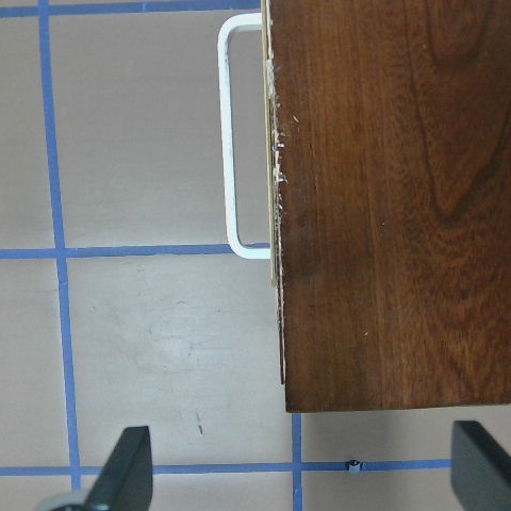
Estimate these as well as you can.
Along the gripper's pointing direction, the handle lies ahead of the fingertips by 20 cm.
Seen from the wrist camera, the handle sits off the gripper axis vertically, at 20 cm up.
To line up with the handle, the gripper must shift left.
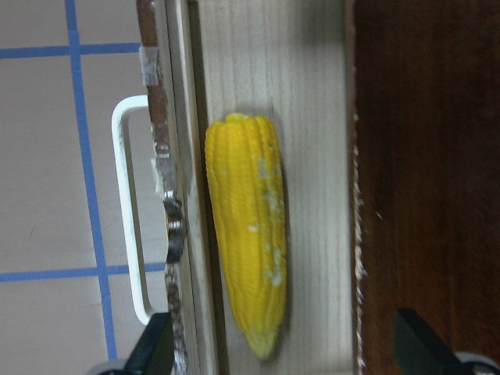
Along the gripper's pointing direction, the handle at (134,103) lies ahead of the fingertips by 9 cm.
Seen from the wrist camera, the handle at (134,103) sits off the gripper axis vertically, at 10 cm up.
To line up with the handle at (134,103), the gripper must shift left.
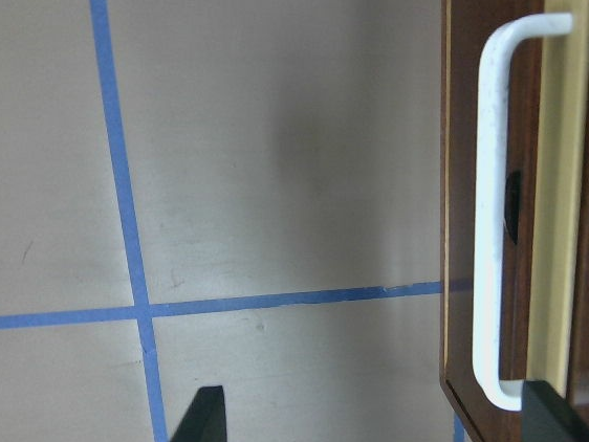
Along the gripper's pointing direction, the handle lies ahead of the fingertips by 5 cm.
To line up with the handle, the gripper must shift right.
